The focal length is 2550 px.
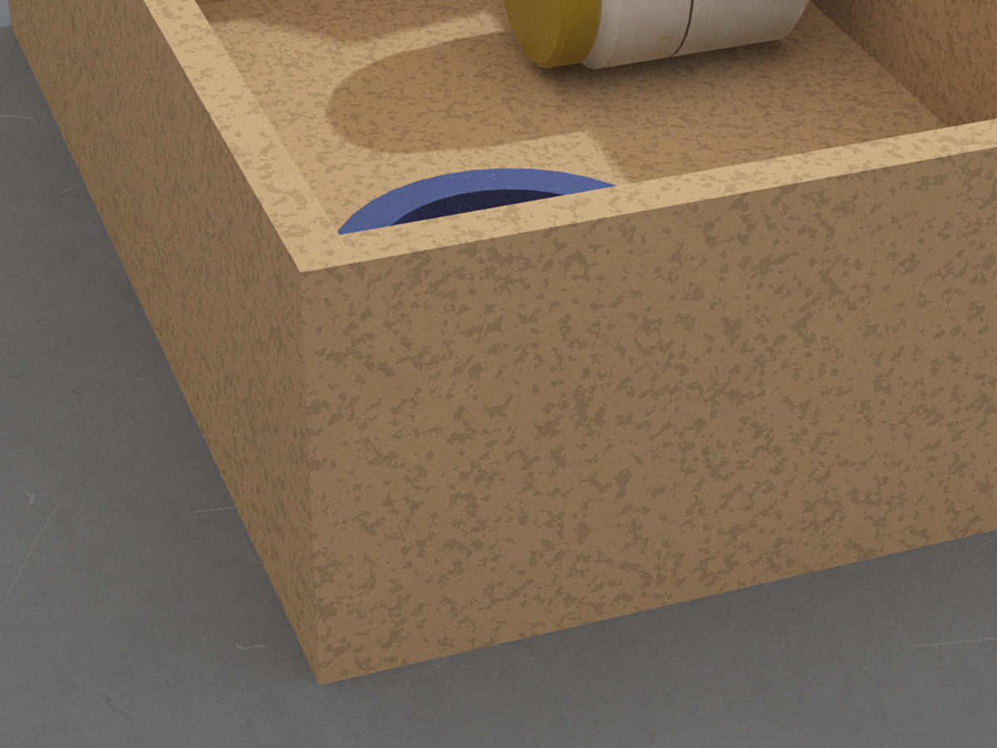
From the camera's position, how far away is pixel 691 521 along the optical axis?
2.133 ft

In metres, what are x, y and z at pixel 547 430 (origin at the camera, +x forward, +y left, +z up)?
(0.618, -0.012, -0.014)

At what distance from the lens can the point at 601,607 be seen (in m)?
0.66

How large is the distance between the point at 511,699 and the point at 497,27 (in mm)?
375

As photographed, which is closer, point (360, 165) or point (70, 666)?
point (70, 666)

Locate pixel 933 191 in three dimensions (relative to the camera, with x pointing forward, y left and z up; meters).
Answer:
(0.621, -0.106, 0.044)

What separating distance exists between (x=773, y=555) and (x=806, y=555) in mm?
10

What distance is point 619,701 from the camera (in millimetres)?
631

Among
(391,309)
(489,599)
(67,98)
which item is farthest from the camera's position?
(67,98)

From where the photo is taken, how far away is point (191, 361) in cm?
72.1

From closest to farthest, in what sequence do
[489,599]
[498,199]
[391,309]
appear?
[391,309] → [489,599] → [498,199]

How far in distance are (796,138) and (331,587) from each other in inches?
12.48

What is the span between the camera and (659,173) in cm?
85.0

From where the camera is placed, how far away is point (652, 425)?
24.75 inches

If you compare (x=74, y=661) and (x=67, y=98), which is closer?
(x=74, y=661)

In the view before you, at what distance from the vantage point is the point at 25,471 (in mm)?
711

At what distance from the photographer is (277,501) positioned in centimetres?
64.2

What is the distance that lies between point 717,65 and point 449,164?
4.78 inches

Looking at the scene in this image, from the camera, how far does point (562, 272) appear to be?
59.5 cm

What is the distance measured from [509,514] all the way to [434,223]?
8.2 cm

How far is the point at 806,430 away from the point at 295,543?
0.13 m

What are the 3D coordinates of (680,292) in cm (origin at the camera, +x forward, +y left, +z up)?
(61.0, -4.4, 2.0)

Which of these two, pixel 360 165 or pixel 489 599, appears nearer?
pixel 489 599
